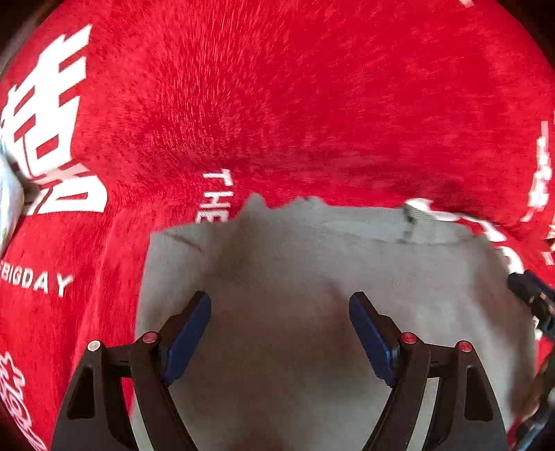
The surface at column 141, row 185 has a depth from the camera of 21.2 centimetres.
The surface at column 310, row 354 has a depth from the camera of 11.9 centimetres.
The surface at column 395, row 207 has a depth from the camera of 22.1 centimetres.
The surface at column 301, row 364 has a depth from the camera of 11.4 centimetres.
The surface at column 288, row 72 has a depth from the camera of 11.7 centimetres.
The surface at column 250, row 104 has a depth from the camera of 13.4 centimetres.
